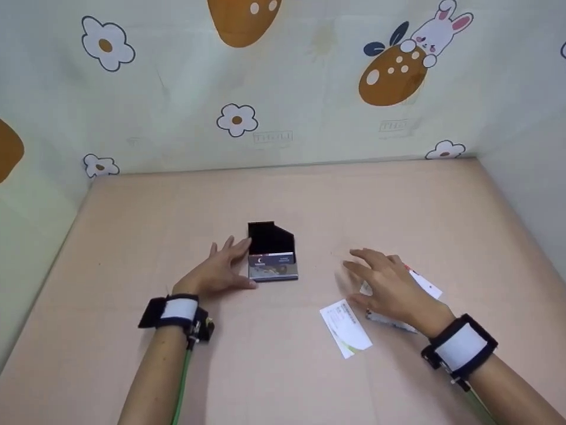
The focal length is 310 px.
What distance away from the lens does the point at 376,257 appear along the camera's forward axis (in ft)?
1.712

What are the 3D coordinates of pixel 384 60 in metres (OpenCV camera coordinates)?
(0.193, -0.286, 0.581)

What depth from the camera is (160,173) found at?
79.1 centimetres

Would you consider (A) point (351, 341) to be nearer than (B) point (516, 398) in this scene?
No

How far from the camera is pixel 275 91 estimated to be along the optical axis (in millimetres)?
616

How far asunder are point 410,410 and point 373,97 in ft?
1.838

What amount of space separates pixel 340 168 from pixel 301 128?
0.163m

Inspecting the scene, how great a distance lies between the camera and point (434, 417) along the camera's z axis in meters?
0.450

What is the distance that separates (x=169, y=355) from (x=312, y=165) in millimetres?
557

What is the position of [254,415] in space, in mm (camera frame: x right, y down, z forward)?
(-42, 298, 455)

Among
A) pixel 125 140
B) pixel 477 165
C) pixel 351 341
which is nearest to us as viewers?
pixel 351 341

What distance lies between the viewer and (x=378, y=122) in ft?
2.316

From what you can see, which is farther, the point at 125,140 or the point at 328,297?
the point at 125,140

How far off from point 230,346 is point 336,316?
19.1 cm

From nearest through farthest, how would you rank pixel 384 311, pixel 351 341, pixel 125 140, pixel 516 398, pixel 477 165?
pixel 516 398
pixel 384 311
pixel 351 341
pixel 125 140
pixel 477 165

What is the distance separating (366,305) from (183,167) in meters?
0.551

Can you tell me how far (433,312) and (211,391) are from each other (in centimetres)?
35.6

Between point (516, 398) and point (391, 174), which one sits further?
point (391, 174)

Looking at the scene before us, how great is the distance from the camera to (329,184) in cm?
74.6

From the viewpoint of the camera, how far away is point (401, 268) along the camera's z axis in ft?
1.662

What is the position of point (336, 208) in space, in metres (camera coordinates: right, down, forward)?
(0.122, -0.008, 0.694)

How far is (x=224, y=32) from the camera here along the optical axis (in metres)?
0.501

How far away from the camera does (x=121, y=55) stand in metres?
0.536
